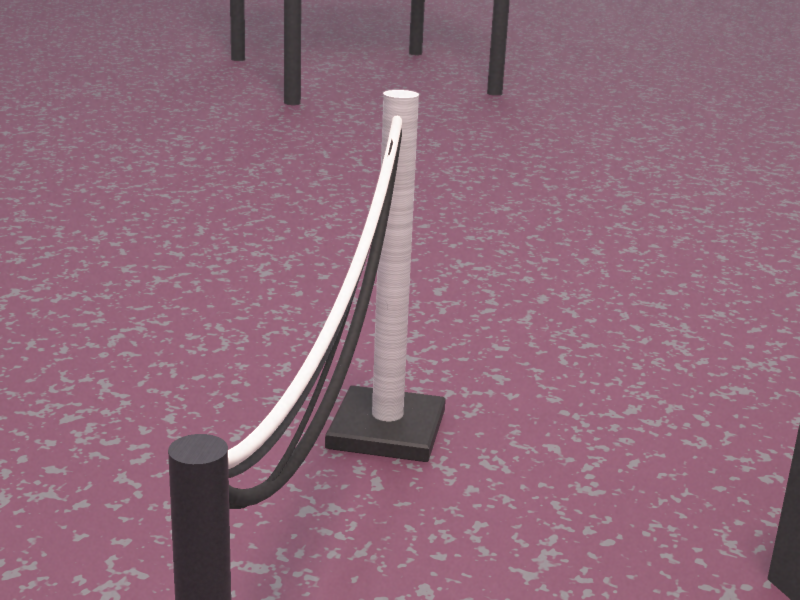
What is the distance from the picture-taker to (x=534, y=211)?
4.586 ft

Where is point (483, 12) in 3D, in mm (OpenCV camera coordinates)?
(219, -753, 2912)

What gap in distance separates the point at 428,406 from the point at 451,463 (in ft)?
0.211

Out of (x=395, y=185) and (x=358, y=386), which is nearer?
(x=395, y=185)

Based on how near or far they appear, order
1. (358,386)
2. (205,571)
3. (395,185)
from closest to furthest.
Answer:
(205,571)
(395,185)
(358,386)

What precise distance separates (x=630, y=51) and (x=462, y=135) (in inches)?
35.39

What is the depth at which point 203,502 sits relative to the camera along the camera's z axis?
16.44 inches

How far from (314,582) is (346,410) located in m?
0.197

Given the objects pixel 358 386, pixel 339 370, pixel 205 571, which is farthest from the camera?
pixel 358 386

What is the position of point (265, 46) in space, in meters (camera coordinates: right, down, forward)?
(-0.284, -0.535, 2.346)

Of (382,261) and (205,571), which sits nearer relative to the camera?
(205,571)

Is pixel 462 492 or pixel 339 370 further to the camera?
pixel 462 492

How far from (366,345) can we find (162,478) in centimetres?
27.3

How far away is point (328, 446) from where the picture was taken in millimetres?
842

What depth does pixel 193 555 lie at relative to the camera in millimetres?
426

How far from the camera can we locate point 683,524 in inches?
30.41

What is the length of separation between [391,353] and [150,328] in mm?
299

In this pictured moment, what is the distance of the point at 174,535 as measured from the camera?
42.8cm

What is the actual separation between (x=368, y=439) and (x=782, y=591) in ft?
1.005

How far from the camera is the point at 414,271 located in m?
1.192

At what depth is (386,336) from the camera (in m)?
0.831

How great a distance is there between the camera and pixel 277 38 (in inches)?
95.99

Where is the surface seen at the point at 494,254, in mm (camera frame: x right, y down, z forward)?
(106, -51, 1250)
